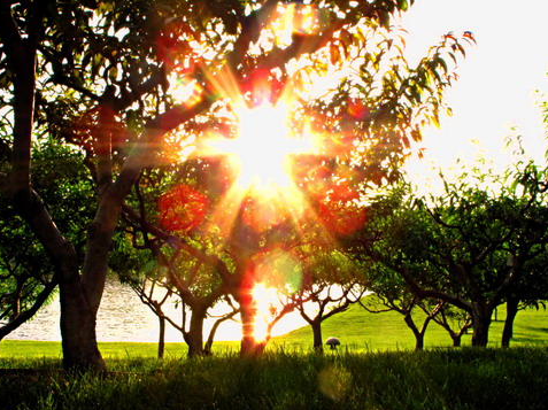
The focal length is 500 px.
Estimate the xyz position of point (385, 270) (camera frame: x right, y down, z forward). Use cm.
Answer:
(448, 264, 2017)

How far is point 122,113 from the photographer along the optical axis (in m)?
4.94

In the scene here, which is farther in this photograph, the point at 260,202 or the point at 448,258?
the point at 448,258

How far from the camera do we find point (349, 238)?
11.9 m

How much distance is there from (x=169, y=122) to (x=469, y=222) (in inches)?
432

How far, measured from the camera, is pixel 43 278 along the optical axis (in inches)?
815

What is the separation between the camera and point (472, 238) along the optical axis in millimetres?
14662

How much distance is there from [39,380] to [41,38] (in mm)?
3630

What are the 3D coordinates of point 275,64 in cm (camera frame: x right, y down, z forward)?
(1, -148, 540)

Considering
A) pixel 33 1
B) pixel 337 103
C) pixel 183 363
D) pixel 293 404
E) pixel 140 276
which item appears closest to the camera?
pixel 293 404

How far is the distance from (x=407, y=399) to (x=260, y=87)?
12.0 ft

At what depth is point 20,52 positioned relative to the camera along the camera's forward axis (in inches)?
195

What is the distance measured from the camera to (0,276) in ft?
70.9

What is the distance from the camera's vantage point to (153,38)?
3.97m

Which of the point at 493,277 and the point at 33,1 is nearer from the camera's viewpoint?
the point at 33,1

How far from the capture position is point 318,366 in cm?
485

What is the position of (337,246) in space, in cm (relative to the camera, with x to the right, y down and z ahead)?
(154, 101, 1225)

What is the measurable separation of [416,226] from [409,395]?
917 cm

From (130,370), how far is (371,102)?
537 centimetres

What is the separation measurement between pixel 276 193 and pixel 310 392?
215 inches

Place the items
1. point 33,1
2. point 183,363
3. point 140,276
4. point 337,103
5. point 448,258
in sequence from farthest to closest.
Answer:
1. point 140,276
2. point 448,258
3. point 337,103
4. point 183,363
5. point 33,1

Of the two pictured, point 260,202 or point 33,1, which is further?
point 260,202

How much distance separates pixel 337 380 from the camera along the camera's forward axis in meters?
4.14
